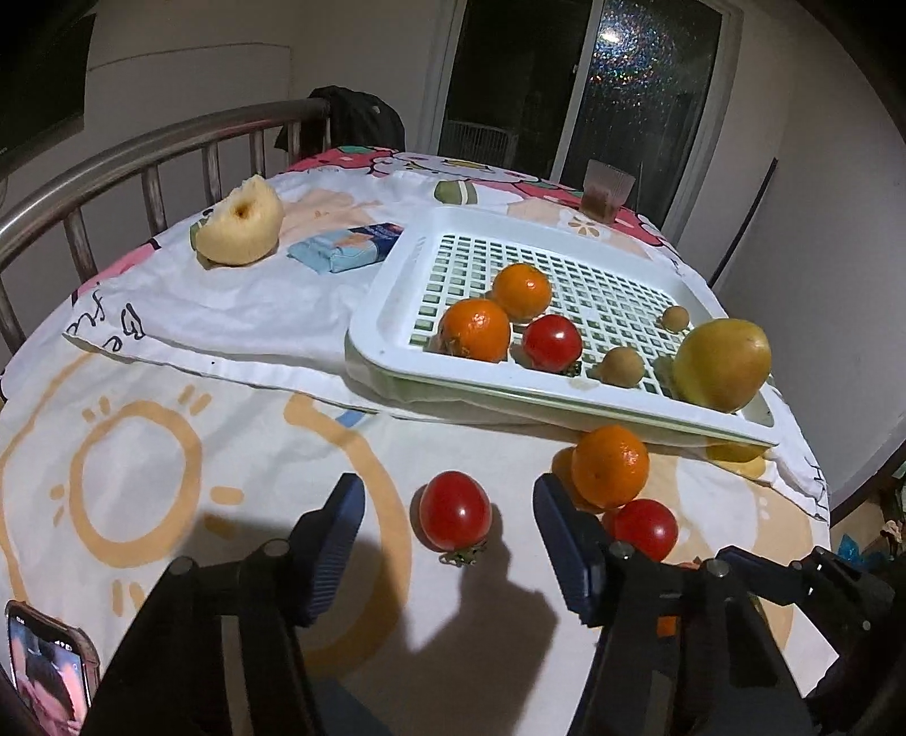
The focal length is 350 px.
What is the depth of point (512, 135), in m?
1.614
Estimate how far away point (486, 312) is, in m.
0.170
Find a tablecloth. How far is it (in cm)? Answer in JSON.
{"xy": [238, 431], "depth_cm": 15.3}
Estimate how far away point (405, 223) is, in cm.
33.4
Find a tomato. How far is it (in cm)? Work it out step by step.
Position in the image: (454, 511)
Opposite edges: (418, 511), (491, 511)
Size in the image = 491 - 418 = 73 px
True size ≈ 2.8 cm
Distance = focal length × true size / size in the image = 350 × 2.8 / 73 = 13.4 cm
